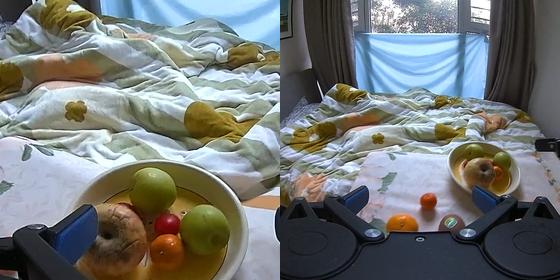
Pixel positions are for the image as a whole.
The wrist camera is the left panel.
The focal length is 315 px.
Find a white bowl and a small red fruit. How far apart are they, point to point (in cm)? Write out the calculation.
White bowl: at (236, 213), depth ≈ 33.4 cm
Small red fruit: at (166, 223), depth ≈ 32.0 cm
Gap across the image ≈ 7.6 cm
Depth gap = 33.4 − 32.0 = 1.4 cm
Distance = √(gap across the image² + depth gap²) = √(7.6² + 1.4²) = 7.7 cm
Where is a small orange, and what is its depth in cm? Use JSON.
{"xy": [166, 251], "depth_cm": 28.8}
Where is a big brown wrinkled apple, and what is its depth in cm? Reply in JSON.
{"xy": [117, 243], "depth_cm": 26.6}
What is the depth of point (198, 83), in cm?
100.0
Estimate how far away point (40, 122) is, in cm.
78.3
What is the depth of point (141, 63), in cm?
97.0
